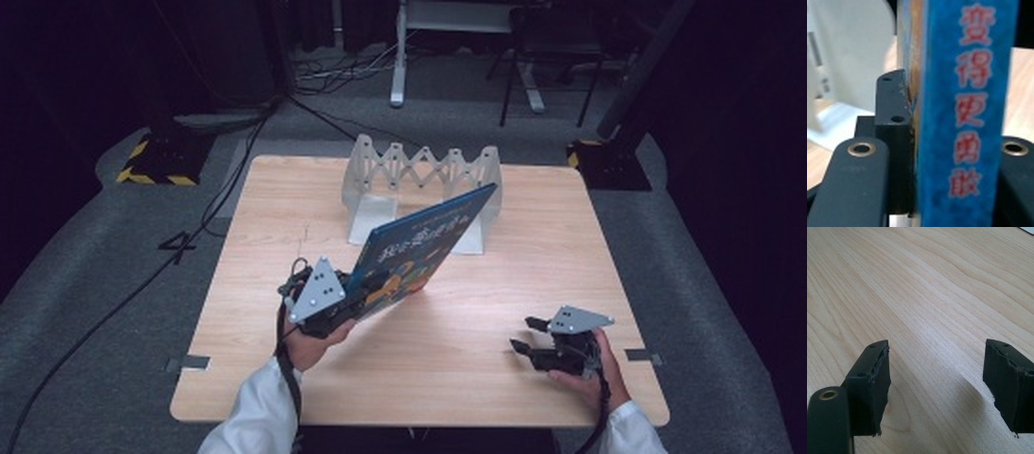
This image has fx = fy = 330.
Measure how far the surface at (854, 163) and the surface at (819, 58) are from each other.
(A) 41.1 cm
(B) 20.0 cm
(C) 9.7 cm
(A) 41.1 cm
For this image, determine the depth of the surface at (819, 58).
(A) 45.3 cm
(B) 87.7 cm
(A) 45.3 cm
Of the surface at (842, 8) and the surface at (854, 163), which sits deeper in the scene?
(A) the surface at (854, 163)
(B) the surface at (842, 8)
(B) the surface at (842, 8)
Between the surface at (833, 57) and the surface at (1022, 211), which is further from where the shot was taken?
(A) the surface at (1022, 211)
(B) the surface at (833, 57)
(B) the surface at (833, 57)
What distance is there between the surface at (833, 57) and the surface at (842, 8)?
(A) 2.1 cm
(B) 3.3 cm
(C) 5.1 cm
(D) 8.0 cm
(D) 8.0 cm
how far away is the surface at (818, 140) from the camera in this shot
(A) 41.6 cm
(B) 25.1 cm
(A) 41.6 cm
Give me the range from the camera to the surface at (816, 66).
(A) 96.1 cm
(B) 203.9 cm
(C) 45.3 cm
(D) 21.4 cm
(C) 45.3 cm
